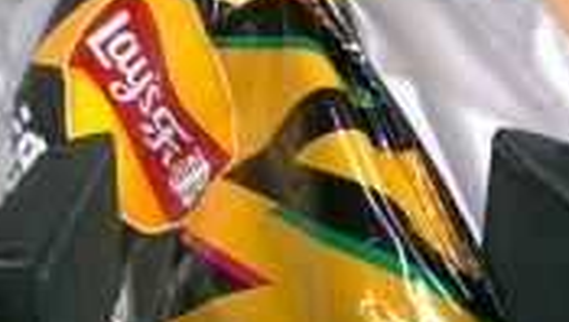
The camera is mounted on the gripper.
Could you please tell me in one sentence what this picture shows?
A shiny yellow and black Lay's packet with green and pink accents is seen up close between two black gripper jaws, with pale, glossy material behind it.

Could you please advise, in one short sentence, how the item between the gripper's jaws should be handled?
Hold it gently so that the contents aren't crushed.

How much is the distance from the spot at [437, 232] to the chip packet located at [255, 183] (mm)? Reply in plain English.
Taking depth into account, the spot at [437, 232] and the chip packet located at [255, 183] are 39 mm apart.

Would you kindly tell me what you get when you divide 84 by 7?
It's 12.

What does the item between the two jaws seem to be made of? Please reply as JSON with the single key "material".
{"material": "thin, glossy plastic film"}

